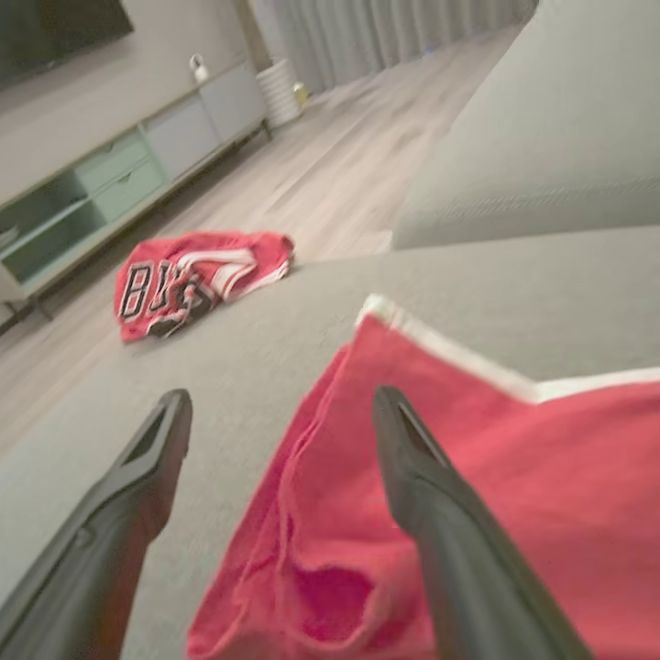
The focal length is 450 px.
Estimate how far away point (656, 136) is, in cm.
40.1
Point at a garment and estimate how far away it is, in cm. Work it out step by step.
Position in the image: (191, 271)
Edge pixels: (115, 295), (289, 266)
Size in pixels = √((289 - 115)² + (295 - 266)²) = 176 px
Real size ≈ 18.3 cm
Distance = focal length × real size / size in pixels = 450 × 18.3 / 176 = 46.8 cm
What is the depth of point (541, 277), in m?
0.282
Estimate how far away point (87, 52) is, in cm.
232.4
